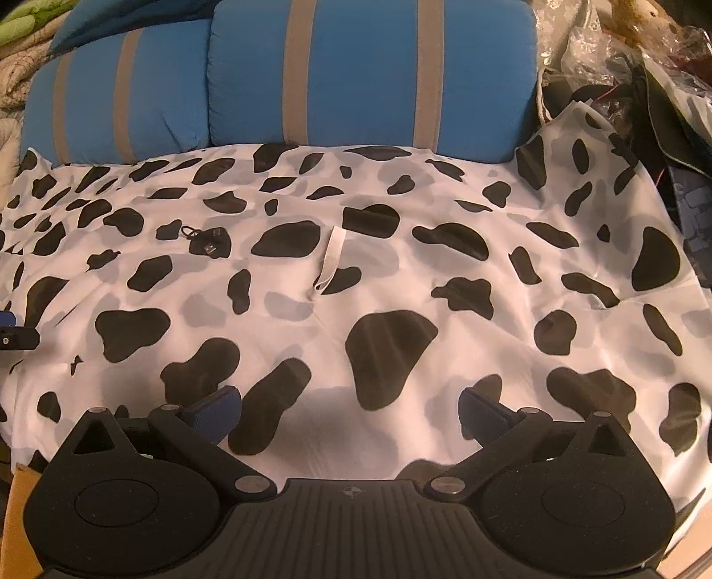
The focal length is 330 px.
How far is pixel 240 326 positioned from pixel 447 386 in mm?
183

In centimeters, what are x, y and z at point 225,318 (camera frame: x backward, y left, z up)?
(-29.4, 11.6, -0.8)

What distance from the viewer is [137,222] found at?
40.2 cm

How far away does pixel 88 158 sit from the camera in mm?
530

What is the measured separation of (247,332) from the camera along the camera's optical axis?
0.928ft

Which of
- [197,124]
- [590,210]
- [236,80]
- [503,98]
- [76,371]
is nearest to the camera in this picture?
[76,371]

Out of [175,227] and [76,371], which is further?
[175,227]

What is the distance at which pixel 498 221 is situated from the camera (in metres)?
0.358

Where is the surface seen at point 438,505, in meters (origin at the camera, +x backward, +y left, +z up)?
(-0.051, -0.016, -0.035)

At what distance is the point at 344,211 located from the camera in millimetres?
391

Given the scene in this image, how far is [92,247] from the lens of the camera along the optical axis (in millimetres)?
369

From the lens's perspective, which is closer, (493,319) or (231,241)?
(493,319)

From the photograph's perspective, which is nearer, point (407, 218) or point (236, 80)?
point (407, 218)

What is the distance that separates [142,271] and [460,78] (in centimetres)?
53.5

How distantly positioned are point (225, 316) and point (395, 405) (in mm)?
173

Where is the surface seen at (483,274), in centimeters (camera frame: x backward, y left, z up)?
(-31.4, -13.2, 3.5)

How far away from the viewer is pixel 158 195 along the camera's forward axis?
1.444 ft

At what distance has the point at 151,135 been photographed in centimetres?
51.3

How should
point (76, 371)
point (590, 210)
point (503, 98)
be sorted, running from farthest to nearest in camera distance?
point (503, 98)
point (590, 210)
point (76, 371)

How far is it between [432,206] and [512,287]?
13.5 centimetres

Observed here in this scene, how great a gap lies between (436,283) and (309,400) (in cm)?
17.1

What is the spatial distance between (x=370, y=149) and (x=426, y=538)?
536 millimetres

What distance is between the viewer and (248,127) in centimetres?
51.9
